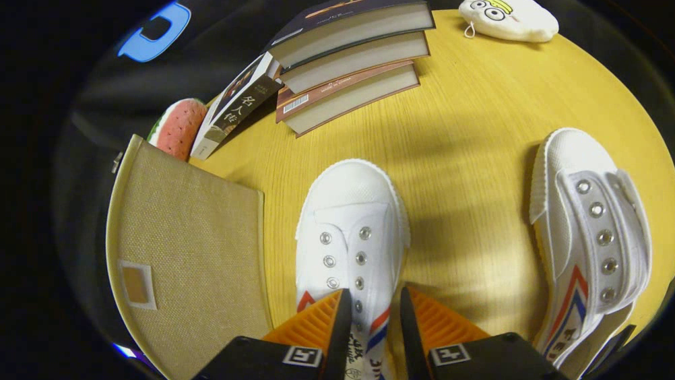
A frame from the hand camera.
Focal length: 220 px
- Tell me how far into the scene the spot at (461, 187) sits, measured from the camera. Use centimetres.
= 16.4
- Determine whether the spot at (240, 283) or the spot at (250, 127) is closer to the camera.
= spot at (240, 283)
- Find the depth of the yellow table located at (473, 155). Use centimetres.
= 16.7
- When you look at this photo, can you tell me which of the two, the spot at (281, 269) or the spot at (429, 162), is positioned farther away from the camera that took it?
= spot at (281, 269)
